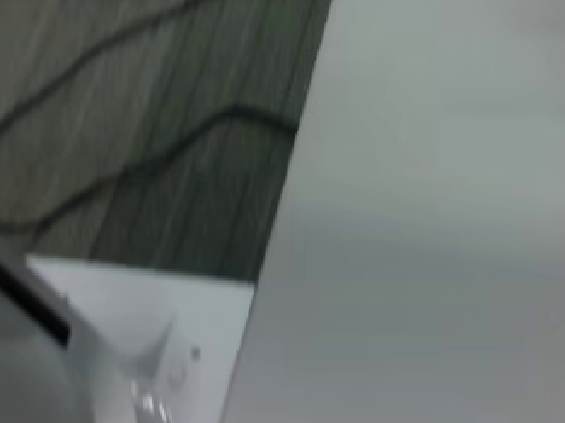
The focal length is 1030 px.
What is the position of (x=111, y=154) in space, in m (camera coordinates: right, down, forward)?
(-0.211, -0.071, 1.290)

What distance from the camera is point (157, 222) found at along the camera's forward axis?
122.4cm

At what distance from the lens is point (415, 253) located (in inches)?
12.98

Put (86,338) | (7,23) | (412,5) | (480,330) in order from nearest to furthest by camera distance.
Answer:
1. (480,330)
2. (412,5)
3. (86,338)
4. (7,23)

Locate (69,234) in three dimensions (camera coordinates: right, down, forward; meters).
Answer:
(-0.252, 0.027, 1.243)

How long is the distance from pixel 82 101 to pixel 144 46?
11.1 centimetres

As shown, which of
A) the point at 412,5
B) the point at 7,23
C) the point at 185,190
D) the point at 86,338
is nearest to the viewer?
the point at 412,5

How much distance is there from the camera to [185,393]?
0.83 meters

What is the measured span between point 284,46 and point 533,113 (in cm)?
99.9

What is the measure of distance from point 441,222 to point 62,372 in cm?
42.7

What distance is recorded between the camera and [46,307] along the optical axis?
68.8 centimetres

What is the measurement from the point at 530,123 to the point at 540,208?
0.108 ft

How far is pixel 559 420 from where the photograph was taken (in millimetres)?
295

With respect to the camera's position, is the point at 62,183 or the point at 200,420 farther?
the point at 62,183

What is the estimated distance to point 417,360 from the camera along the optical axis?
1.025ft

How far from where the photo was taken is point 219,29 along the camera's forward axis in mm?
1363

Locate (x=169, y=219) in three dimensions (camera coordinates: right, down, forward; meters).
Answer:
(-0.132, 0.009, 1.224)

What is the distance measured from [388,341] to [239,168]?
93.2 centimetres

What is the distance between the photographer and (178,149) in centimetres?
127.1

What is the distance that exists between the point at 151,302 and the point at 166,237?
339mm

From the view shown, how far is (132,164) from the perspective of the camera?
1275mm

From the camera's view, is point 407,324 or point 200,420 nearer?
point 407,324

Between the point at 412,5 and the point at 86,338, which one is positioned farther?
the point at 86,338
